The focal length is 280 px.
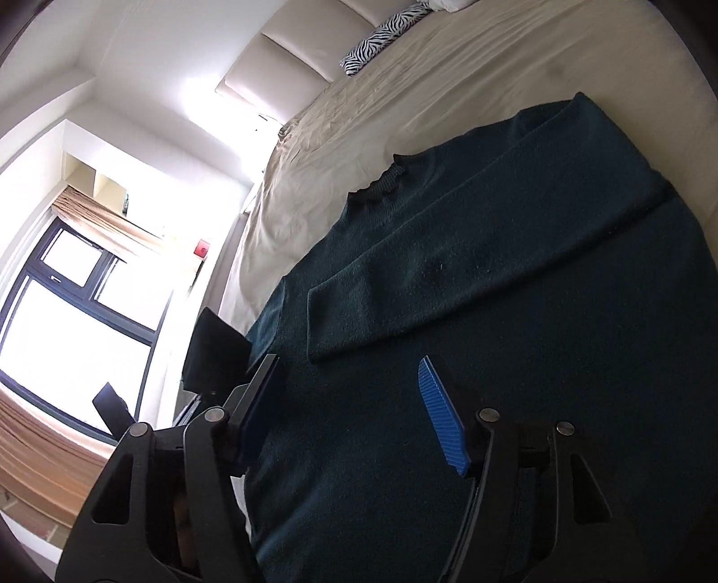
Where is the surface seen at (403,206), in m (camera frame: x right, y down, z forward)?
(0.052, -0.091, 0.295)

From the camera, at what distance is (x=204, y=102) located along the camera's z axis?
148.0cm

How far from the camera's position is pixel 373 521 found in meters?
0.150

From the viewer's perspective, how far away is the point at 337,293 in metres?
0.309

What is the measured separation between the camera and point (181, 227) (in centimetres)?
206.1

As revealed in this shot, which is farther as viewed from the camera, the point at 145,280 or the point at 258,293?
the point at 145,280

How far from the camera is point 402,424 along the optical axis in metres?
0.181

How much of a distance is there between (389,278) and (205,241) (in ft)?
7.933

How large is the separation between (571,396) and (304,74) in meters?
1.870

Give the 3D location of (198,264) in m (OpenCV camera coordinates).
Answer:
(-1.448, -0.230, 2.287)

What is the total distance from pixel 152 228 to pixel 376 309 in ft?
8.659

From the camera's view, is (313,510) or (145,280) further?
(145,280)

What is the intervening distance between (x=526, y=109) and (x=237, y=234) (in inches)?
75.61

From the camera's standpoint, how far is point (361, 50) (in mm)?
1027

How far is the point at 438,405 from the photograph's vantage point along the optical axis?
0.082m

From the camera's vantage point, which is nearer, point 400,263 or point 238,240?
point 400,263

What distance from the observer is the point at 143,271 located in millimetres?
2037

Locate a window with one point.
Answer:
(67,314)
